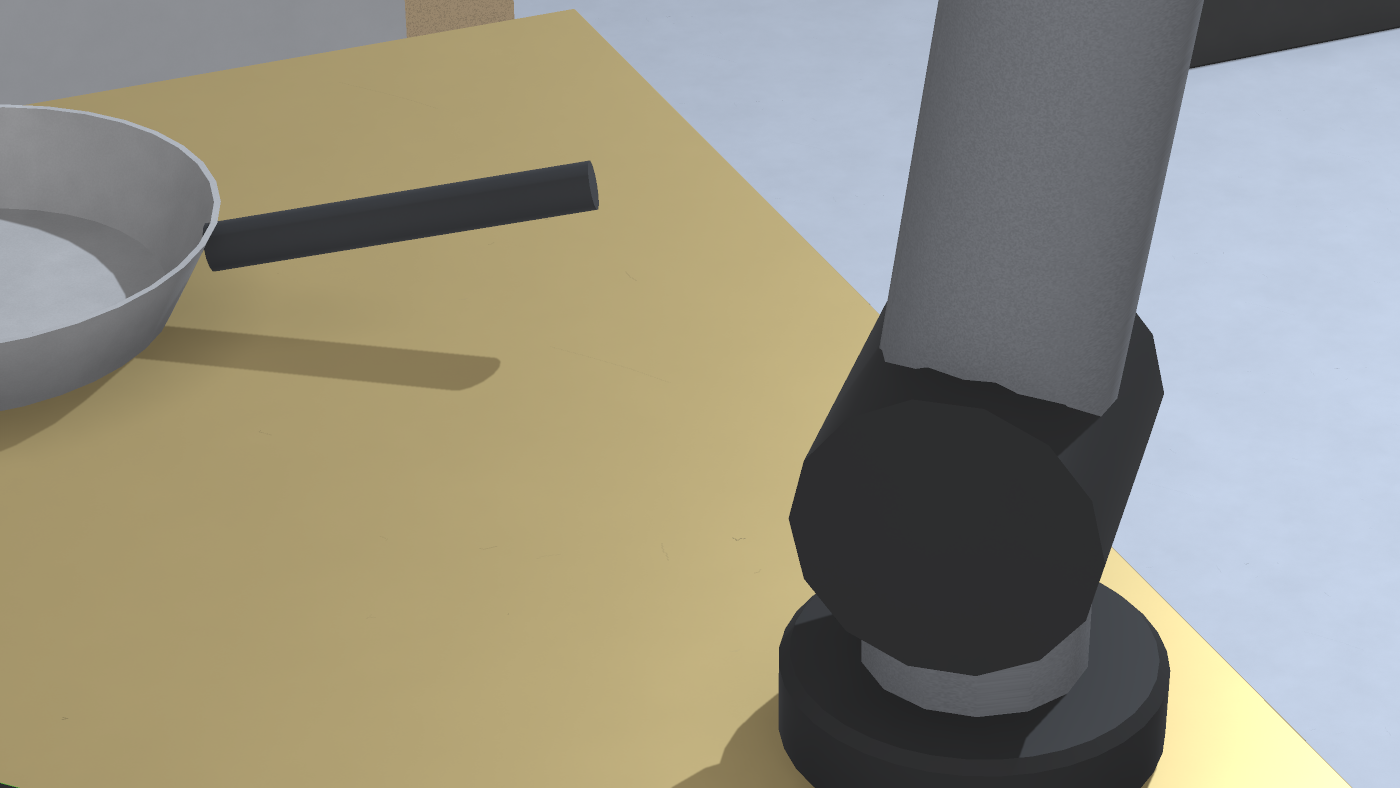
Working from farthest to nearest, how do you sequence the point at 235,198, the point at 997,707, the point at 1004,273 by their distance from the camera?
the point at 235,198 → the point at 997,707 → the point at 1004,273

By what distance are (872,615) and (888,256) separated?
192.8cm

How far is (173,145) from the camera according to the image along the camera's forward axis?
1.482 metres

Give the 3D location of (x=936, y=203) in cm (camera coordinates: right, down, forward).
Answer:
(7.5, -6.0, 102.7)

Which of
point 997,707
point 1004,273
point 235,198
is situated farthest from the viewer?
point 235,198

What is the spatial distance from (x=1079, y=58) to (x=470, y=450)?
1.408ft

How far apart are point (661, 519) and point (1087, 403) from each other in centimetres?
27.3

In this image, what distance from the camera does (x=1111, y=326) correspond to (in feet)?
3.425

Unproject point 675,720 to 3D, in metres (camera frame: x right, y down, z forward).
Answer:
(-0.009, 0.118, 1.168)

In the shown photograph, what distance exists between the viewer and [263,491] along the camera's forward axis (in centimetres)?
130.6

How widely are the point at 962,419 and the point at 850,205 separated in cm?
206.1

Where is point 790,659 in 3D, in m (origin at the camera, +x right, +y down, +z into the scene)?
(0.032, 0.093, 1.140)

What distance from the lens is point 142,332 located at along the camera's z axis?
1.388 metres

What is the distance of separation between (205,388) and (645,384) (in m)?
0.187

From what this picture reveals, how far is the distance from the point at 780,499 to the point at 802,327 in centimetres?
14.3

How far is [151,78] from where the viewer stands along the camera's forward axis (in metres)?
2.021

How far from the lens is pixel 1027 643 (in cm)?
106.7

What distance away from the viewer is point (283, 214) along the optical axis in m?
1.408

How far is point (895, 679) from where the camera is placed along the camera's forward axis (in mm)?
1117

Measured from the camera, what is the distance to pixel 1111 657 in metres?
1.139

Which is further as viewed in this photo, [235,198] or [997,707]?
[235,198]

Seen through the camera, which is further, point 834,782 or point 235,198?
point 235,198

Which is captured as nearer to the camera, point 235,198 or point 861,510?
point 861,510
